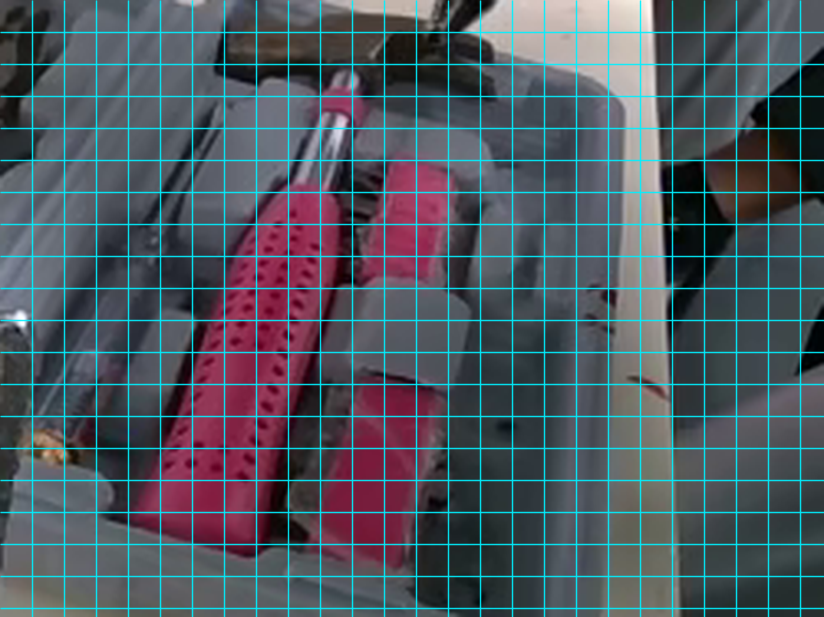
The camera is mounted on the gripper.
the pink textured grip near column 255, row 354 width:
2.2 centimeters
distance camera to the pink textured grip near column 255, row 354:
24.7 centimeters
